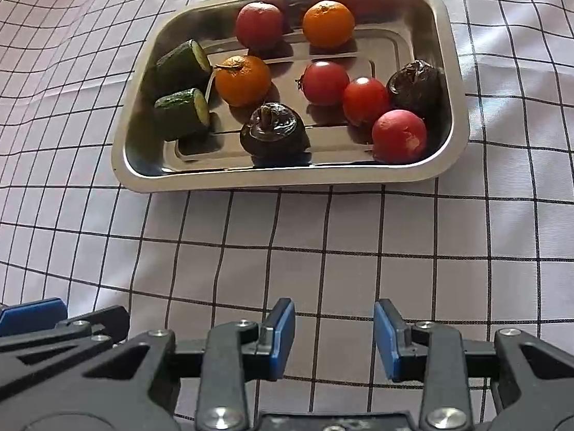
The tray at (403, 22) and the small round red tomato at (365, 99) are 4.0 inches apart.
Between the tray and the dull red round fruit at (399, 132), the one that lies farther from the camera is the tray.
The real-world width of the small round red tomato at (365, 99) is close to 1.3 inches.
